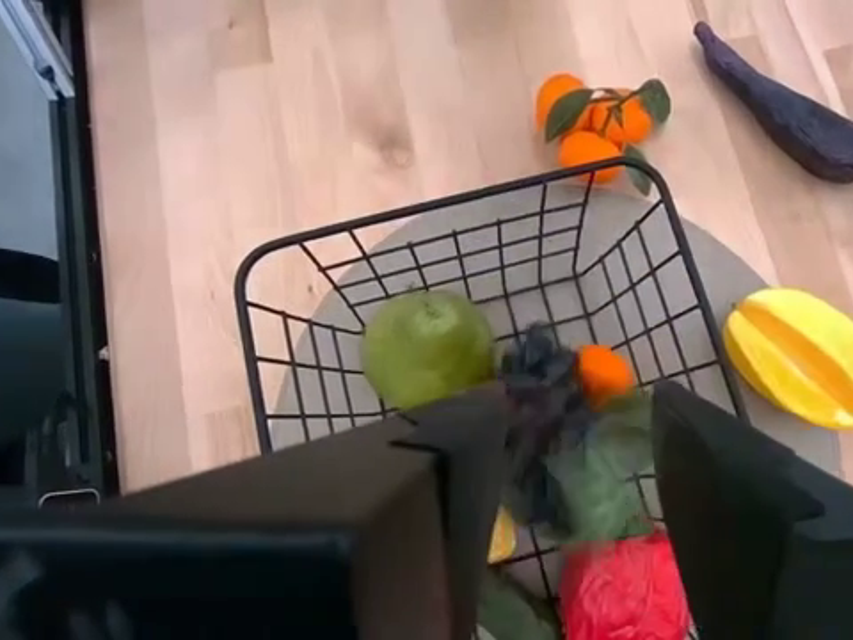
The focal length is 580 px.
Any green apple in view?
=> yes
Point to a tangerine, then give the depth in cm.
=> (x=605, y=372), 33 cm
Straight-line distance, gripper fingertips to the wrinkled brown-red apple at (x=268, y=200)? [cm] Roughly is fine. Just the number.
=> not in this picture
